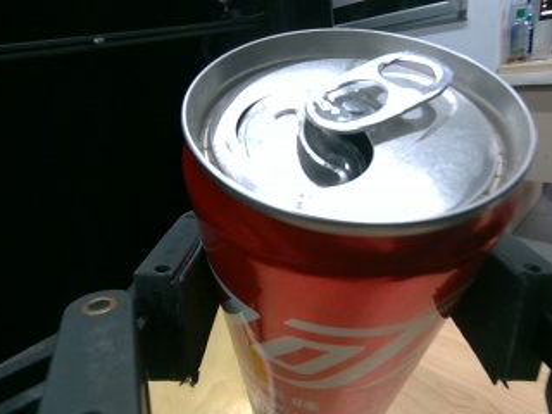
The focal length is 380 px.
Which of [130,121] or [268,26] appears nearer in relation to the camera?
[130,121]

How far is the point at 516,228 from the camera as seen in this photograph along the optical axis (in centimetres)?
164.1

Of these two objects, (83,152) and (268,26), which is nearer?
(83,152)

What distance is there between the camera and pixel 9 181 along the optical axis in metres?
1.11

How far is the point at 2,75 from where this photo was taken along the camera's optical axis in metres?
1.05

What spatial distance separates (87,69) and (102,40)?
4.06 inches

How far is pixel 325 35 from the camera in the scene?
94 mm

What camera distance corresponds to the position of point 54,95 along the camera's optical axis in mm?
1140

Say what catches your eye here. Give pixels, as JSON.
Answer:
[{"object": "red can", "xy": [347, 259]}]

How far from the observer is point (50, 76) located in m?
1.12

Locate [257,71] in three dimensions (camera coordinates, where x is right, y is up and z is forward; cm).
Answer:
(-0.4, 3.3, 9.0)

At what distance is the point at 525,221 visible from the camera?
1672mm

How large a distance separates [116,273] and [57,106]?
59.6 centimetres

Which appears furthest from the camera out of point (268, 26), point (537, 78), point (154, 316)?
point (268, 26)

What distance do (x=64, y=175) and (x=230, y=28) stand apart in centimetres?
77.7

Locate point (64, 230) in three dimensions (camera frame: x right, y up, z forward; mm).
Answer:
(-675, -75, 1240)

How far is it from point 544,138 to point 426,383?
4.121 feet

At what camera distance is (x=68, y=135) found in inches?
46.64
